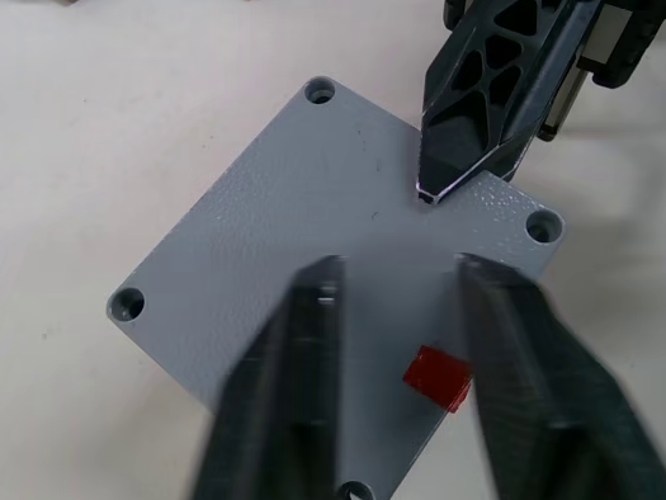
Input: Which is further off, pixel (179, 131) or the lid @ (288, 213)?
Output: pixel (179, 131)
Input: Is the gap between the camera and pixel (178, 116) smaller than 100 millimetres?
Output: No.
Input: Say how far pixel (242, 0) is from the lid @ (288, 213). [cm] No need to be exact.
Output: 18
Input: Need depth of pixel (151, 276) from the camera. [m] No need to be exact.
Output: 0.11
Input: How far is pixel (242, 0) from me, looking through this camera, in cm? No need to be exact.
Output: 24
